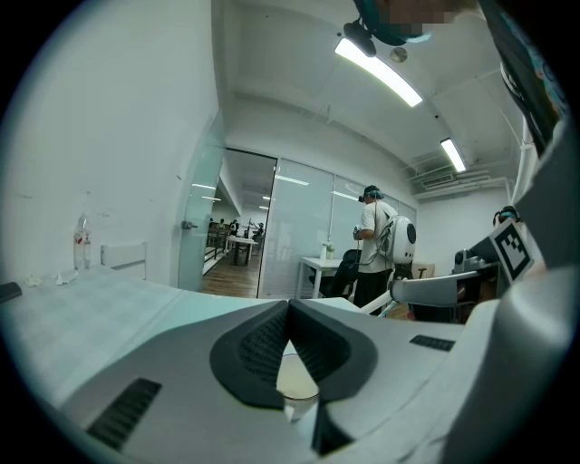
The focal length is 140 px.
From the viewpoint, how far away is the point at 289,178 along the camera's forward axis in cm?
218.4

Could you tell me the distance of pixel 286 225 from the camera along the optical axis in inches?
84.52

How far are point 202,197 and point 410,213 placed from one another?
4991 mm

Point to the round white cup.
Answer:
(294,381)

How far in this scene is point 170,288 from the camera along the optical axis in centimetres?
38.9

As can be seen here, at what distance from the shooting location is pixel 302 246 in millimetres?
2215

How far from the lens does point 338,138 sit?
8.202 ft

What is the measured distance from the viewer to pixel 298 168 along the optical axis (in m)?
2.232

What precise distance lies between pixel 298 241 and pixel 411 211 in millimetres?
3786

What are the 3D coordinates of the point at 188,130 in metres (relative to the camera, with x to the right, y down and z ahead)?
(-0.849, -0.849, 0.845)

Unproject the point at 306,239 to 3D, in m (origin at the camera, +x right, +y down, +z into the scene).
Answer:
(0.289, 0.159, 2.243)

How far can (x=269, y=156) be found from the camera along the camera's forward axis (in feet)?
6.832

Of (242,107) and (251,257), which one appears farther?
(251,257)

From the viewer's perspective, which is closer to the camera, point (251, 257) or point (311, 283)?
point (311, 283)

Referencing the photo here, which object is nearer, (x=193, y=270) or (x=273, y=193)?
(x=193, y=270)

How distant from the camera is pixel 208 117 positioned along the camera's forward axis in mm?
1097

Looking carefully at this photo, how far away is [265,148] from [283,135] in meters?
0.448

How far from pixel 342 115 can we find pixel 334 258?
2.744 meters
